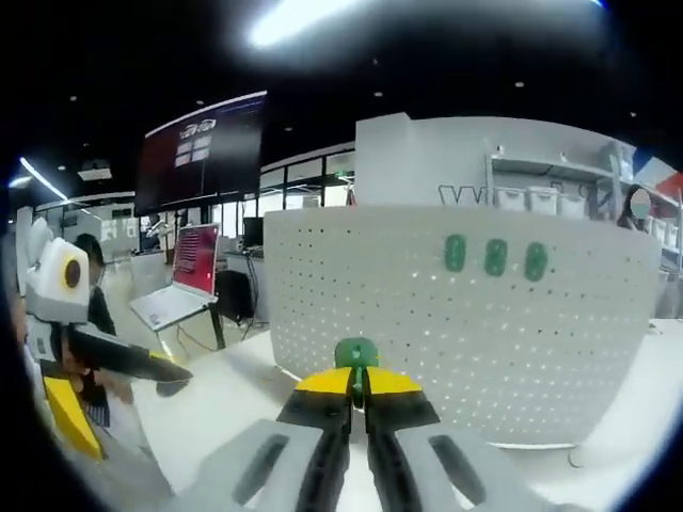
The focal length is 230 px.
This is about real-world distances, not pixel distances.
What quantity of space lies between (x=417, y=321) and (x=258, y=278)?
2564mm

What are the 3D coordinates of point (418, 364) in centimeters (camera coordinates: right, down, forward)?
(9.3, 14.9, 29.7)

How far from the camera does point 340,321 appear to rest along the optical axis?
1.190 ft

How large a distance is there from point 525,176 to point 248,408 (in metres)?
2.888

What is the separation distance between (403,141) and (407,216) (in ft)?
9.084

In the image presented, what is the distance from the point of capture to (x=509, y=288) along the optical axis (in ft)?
0.727

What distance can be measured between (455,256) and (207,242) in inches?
28.90

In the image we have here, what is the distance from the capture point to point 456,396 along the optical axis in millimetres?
269

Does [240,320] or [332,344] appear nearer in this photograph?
[332,344]

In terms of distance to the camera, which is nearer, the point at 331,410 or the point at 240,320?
the point at 331,410

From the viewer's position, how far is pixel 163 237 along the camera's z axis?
3448 mm

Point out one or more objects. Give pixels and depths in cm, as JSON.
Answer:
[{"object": "green hook", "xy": [355, 353], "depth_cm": 12.7}]

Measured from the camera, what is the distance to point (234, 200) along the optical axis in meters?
0.567

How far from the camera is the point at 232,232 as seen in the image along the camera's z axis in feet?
17.158

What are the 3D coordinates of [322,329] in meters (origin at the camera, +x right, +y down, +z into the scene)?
(-0.057, 0.119, 0.389)

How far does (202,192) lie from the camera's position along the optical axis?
1.818 feet

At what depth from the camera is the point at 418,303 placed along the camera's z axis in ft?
0.943

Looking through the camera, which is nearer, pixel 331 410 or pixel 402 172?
pixel 331 410
